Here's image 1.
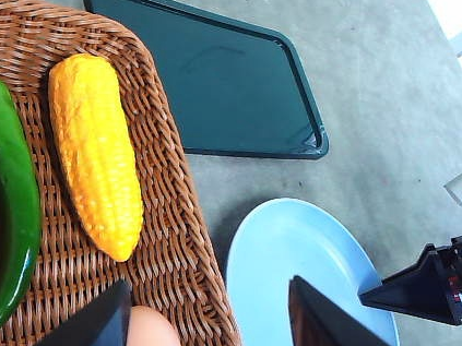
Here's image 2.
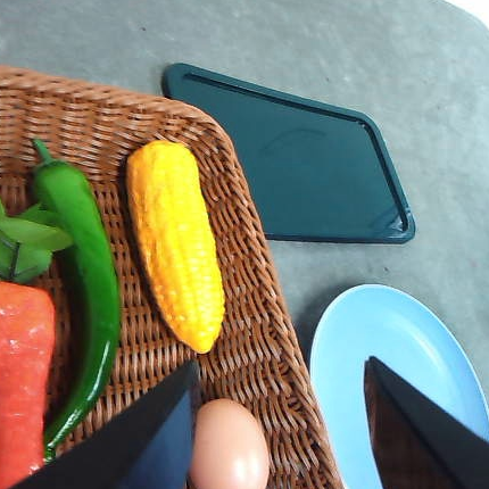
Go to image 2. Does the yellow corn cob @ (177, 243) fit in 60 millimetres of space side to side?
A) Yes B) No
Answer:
A
